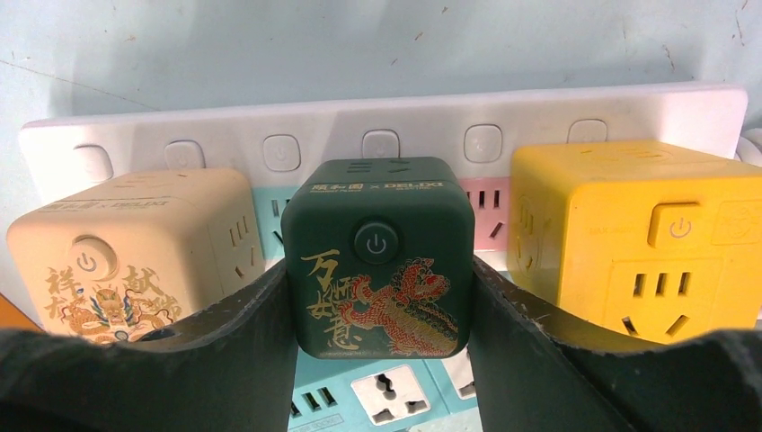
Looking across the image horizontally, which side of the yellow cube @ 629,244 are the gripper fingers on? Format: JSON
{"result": "left"}
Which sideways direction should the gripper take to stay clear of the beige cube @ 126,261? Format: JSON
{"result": "right"}
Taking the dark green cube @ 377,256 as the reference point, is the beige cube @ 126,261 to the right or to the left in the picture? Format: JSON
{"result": "left"}
